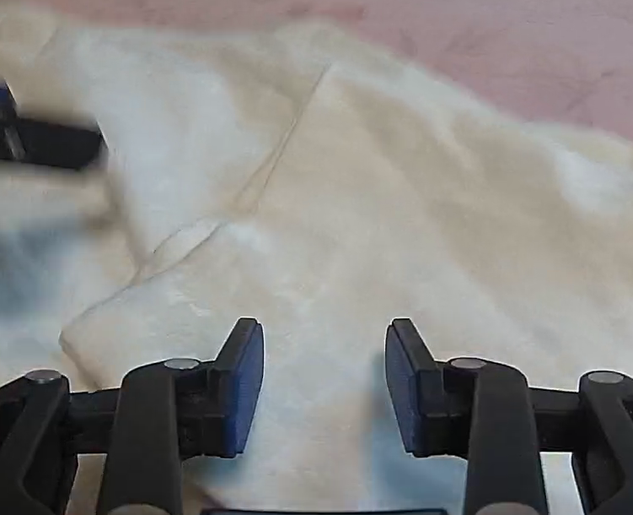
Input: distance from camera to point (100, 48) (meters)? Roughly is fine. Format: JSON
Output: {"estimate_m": 0.29}
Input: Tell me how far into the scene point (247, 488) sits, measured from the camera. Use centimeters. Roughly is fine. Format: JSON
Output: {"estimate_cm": 13}
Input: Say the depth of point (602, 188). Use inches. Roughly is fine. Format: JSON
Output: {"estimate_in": 8}
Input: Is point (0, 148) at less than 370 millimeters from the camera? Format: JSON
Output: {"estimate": true}
